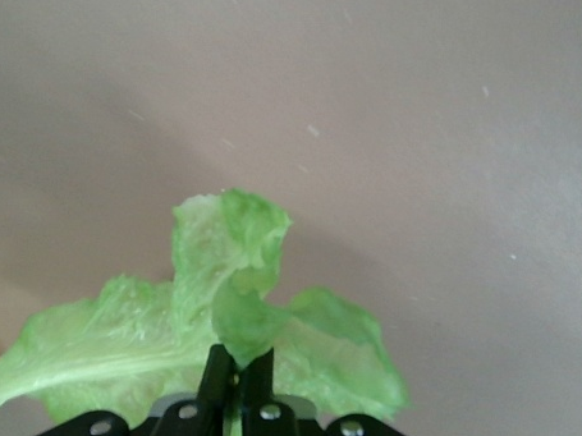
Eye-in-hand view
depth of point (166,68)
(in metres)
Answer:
0.222 m.
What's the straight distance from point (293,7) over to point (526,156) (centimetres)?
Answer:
12.6 cm.
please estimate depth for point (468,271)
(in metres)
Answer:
0.246 m.
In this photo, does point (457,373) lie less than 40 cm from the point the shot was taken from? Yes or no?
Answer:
Yes.
